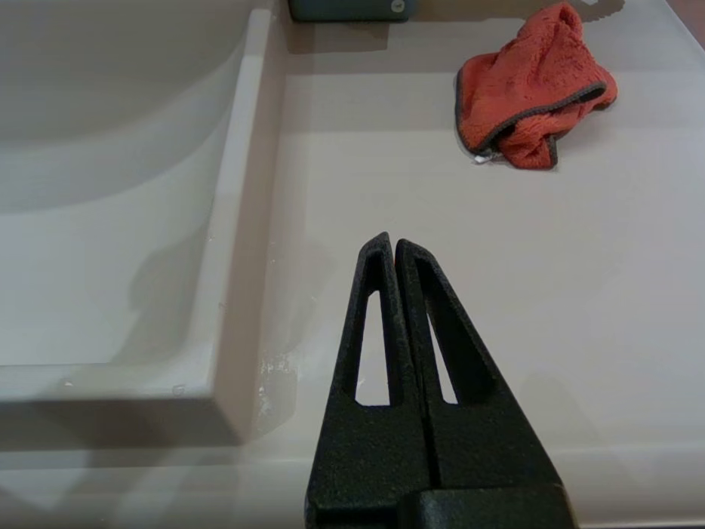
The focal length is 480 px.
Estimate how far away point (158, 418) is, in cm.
20.6
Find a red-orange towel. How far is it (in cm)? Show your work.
Pixel: (533, 86)
Edge pixels: (463, 147), (593, 55)
Apparent span = √((593 − 463)² + (147 − 55)²) = 159 px
True span ≈ 11.3 cm
Depth = focal length × true span / apparent span = 480 × 11.3 / 159 = 34.1 cm
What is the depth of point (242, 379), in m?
0.234
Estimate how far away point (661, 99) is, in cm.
37.9
